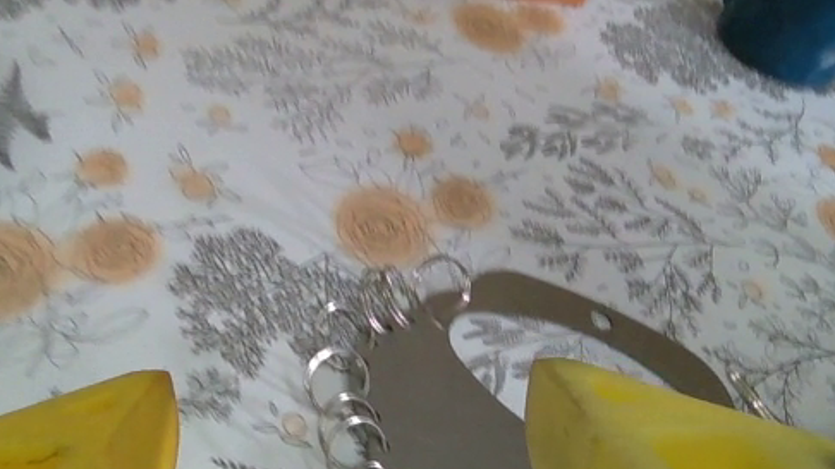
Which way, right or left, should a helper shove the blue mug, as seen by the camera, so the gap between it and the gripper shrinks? left
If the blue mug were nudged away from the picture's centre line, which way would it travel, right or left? right
